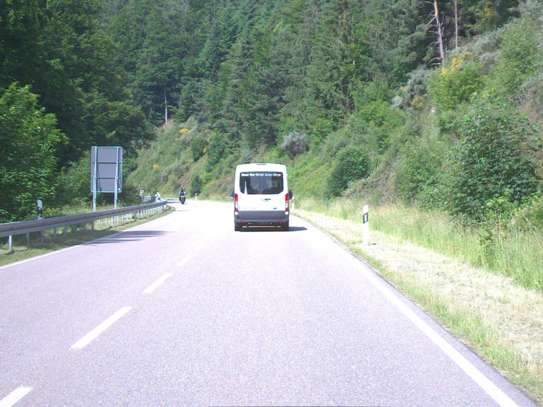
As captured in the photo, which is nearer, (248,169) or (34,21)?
(248,169)

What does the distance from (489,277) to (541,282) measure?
200 centimetres

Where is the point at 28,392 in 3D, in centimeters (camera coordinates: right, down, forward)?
(-181, 140, 868)

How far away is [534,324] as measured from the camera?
12750mm

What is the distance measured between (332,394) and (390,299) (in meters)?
7.38

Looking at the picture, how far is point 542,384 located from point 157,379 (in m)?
3.05

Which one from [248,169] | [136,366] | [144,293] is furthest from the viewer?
[248,169]

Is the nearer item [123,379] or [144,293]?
[123,379]

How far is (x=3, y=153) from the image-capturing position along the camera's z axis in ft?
123

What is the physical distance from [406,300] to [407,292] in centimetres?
135

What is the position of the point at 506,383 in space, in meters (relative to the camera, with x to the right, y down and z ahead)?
(1.87, 1.42, 9.22)

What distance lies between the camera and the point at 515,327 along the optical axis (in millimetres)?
12004

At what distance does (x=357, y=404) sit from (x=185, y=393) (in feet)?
4.30

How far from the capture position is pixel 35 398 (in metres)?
8.54

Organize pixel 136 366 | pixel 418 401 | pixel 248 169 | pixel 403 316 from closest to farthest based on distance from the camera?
pixel 418 401, pixel 136 366, pixel 403 316, pixel 248 169

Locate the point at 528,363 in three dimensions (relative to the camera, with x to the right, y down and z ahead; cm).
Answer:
(219, 135, 989)

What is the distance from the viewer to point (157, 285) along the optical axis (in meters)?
18.3

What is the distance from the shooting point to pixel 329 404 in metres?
8.29

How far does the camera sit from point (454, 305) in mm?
14781

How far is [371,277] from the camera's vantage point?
19992 mm

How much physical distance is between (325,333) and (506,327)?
1919 millimetres

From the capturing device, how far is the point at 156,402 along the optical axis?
8307 millimetres
